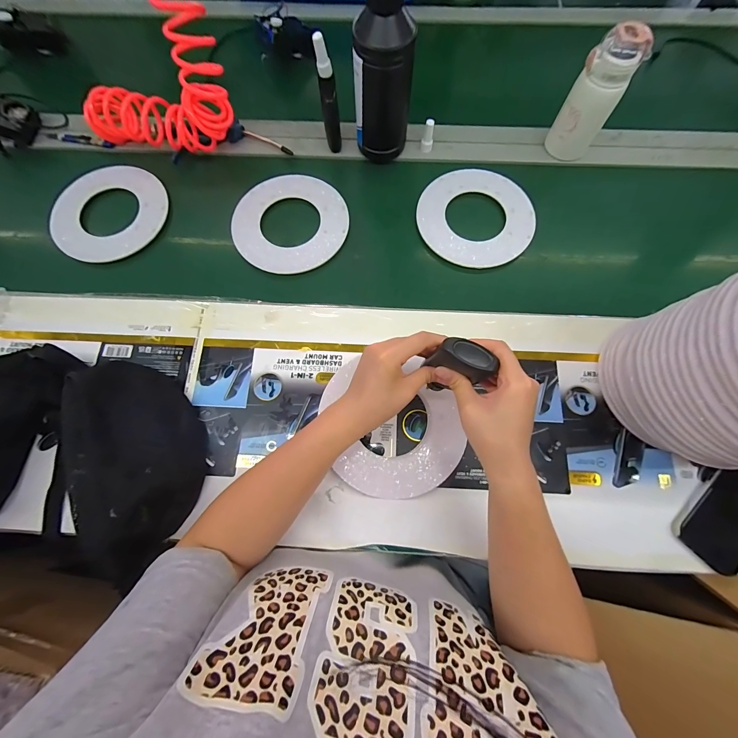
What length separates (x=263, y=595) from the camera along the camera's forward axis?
0.895 ft

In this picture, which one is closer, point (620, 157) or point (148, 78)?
point (620, 157)

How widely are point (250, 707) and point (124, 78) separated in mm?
1310

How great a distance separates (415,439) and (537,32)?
1029 mm

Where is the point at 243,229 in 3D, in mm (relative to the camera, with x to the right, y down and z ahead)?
(-212, -234, 547)

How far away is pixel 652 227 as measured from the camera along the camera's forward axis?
84.1 cm

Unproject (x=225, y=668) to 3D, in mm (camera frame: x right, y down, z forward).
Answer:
(-97, 201, 218)

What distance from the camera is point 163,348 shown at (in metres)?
0.495

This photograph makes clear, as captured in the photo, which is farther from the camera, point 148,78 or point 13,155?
point 148,78

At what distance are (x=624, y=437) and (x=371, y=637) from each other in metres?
0.412

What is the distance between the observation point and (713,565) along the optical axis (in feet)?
1.308

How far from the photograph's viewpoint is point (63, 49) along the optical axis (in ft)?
2.372

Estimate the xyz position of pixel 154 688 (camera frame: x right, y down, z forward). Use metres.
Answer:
(-0.142, 0.211, 0.215)

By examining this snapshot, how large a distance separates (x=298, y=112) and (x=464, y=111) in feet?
1.920

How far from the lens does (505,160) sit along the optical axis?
0.602 meters

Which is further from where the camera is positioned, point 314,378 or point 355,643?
point 314,378

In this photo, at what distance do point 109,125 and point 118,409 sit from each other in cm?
49.5

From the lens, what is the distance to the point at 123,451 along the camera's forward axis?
37.5cm

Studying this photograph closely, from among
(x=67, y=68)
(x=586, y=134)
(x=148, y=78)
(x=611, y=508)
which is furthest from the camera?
(x=148, y=78)

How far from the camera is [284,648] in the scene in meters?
0.229

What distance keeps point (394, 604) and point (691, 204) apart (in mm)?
1060

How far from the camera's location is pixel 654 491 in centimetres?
42.2

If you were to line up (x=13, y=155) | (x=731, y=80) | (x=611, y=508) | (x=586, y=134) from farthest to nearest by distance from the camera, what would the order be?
1. (x=731, y=80)
2. (x=13, y=155)
3. (x=586, y=134)
4. (x=611, y=508)
